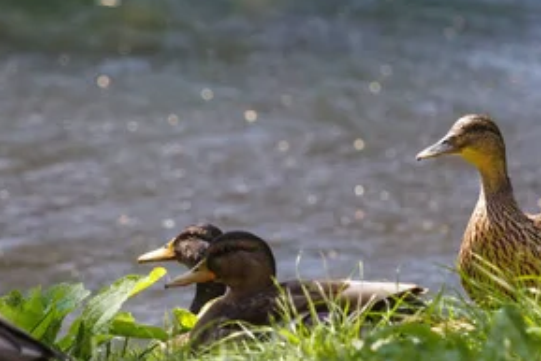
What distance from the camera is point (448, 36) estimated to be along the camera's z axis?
81.4 feet

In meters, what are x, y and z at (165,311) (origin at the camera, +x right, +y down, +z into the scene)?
(-0.45, 0.56, 15.37)

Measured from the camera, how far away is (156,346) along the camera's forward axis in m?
12.2

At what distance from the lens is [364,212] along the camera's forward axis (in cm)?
1814

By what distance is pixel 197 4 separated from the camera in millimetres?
26568

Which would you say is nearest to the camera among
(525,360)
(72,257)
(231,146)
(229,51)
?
(525,360)

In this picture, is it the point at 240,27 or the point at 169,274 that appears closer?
the point at 169,274

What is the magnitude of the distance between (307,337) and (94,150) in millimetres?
9392

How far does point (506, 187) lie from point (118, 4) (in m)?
13.8

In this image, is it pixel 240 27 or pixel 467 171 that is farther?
pixel 240 27

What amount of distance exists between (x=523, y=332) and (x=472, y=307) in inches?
54.5

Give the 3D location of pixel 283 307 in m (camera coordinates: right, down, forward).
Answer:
(0.04, 0.39, 11.16)

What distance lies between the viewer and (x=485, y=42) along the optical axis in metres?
24.5

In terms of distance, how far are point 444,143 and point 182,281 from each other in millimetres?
1200

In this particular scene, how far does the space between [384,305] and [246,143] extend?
28.3 ft

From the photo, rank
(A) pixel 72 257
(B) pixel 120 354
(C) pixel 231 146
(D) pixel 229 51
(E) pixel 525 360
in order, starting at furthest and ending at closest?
1. (D) pixel 229 51
2. (C) pixel 231 146
3. (A) pixel 72 257
4. (B) pixel 120 354
5. (E) pixel 525 360

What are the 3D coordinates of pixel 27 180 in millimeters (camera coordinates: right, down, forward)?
(-1296, 0, 19150)

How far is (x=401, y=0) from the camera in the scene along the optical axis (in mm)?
26833

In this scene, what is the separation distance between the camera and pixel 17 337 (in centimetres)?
1052

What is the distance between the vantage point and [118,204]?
60.4ft

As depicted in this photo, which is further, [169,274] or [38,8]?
[38,8]

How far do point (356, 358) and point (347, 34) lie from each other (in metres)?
15.4

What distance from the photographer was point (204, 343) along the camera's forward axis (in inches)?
471
